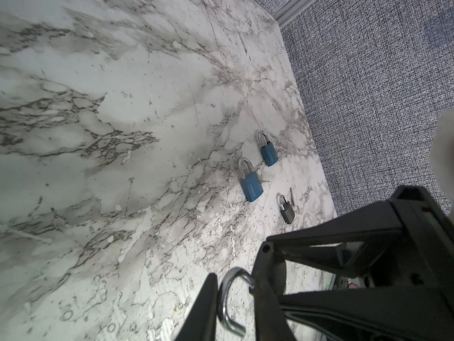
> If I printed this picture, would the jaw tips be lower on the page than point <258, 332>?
no
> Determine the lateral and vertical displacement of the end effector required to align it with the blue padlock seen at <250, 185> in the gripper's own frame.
right: 2.7 centimeters and down: 5.7 centimeters
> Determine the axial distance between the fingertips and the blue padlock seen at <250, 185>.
approximately 18.9 centimeters
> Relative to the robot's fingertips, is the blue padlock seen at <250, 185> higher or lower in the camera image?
higher
